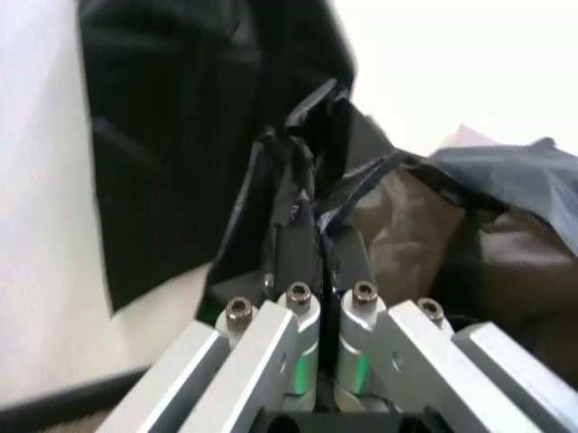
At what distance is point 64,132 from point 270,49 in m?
0.231

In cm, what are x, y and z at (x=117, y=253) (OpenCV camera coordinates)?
(-19.1, 2.7, 32.4)

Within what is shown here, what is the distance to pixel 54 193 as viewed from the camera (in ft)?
1.071

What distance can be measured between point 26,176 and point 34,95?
0.226 feet

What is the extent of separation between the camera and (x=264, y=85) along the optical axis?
33.8 cm

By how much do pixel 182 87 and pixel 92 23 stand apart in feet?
0.271

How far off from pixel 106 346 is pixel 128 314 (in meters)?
0.055

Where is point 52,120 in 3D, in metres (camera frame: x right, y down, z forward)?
(-0.245, -0.078, 0.299)

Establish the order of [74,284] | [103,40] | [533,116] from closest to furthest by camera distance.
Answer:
[103,40] → [74,284] → [533,116]

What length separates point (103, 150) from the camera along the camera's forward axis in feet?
0.922

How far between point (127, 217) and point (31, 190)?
10.8 cm

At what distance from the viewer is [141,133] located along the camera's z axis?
0.966 ft

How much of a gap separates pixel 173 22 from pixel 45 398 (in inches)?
17.56

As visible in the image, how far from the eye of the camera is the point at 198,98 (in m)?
0.311

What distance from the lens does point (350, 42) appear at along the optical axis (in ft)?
1.352

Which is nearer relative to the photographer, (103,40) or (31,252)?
(103,40)

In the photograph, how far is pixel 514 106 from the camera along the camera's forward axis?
0.649 metres

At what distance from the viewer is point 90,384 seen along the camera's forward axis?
0.452 m

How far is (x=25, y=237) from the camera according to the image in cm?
33.2

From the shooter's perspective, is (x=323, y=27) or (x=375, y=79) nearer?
(x=323, y=27)

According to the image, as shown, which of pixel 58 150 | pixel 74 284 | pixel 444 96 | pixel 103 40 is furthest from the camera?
pixel 444 96

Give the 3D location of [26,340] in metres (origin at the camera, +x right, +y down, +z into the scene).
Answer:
(-0.346, 0.118, 0.381)

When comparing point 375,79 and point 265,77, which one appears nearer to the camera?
point 265,77
